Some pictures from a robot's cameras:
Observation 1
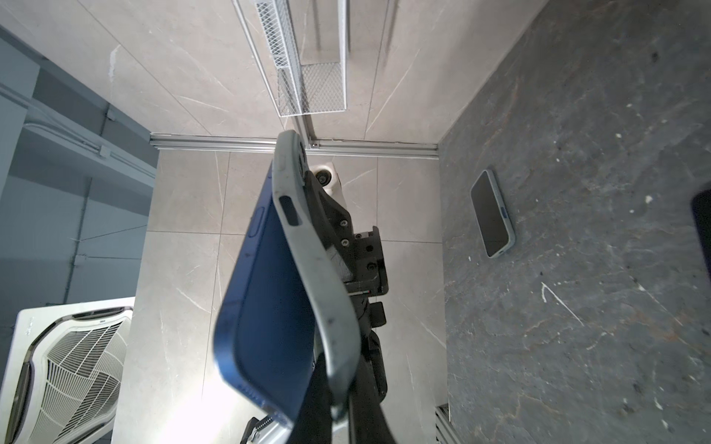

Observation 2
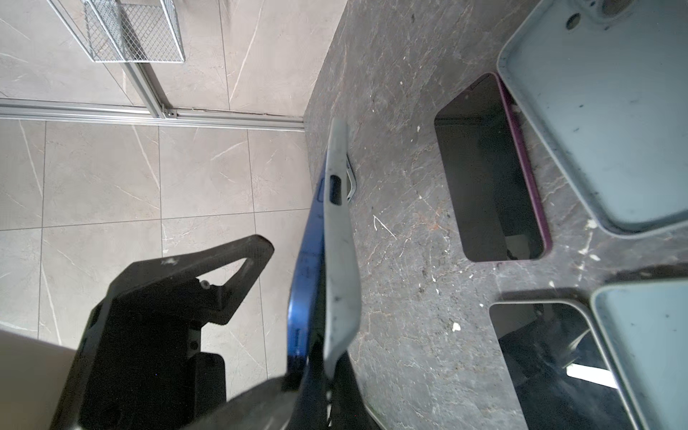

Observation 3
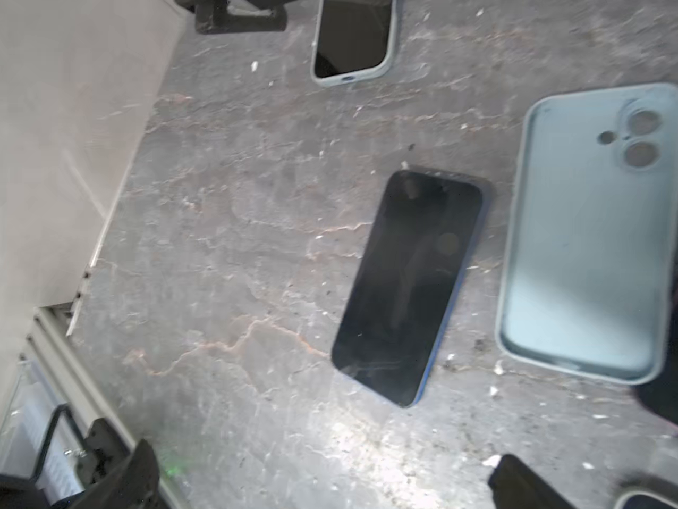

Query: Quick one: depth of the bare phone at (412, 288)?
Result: around 24.9cm
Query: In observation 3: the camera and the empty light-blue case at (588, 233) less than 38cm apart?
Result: yes
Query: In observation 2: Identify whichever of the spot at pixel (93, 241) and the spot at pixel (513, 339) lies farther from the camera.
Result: the spot at pixel (93, 241)
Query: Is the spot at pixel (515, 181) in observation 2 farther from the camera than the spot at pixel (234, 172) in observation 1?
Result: no
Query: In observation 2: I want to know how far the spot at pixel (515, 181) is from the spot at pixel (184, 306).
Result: around 24.8cm
